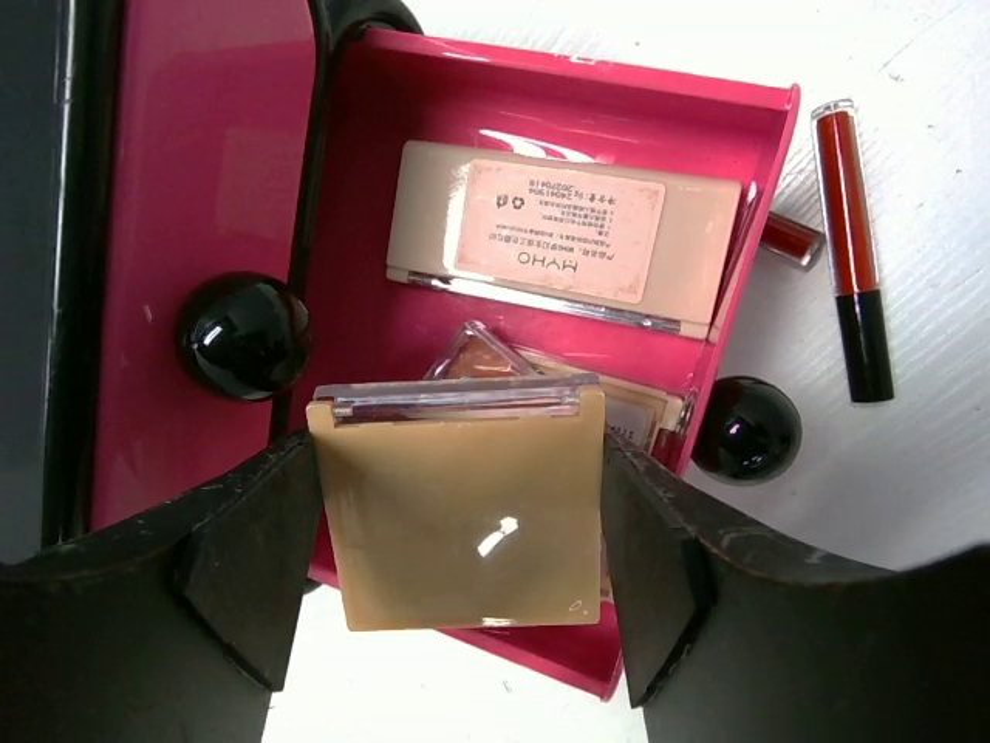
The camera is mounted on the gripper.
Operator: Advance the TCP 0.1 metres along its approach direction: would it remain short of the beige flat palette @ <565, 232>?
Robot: No.
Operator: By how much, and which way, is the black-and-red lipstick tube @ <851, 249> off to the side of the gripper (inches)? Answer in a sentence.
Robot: The left-right offset of the black-and-red lipstick tube @ <851, 249> with respect to the end effector is 5.2 inches right.
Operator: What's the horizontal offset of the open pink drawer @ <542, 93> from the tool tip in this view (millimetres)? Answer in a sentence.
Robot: For the fingers to line up with the open pink drawer @ <542, 93>, the hand should shift 22 millimetres right.
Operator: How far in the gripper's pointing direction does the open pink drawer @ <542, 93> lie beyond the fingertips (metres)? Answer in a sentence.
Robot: The remaining forward travel before the fingers are even with the open pink drawer @ <542, 93> is 0.092 metres.
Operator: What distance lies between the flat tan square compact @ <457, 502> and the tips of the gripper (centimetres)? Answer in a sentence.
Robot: The gap from the gripper tips to the flat tan square compact @ <457, 502> is around 1.6 centimetres.
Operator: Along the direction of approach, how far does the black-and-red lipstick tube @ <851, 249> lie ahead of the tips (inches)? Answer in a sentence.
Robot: Along the gripper's pointing direction, the black-and-red lipstick tube @ <851, 249> lies ahead of the fingertips by 3.3 inches.
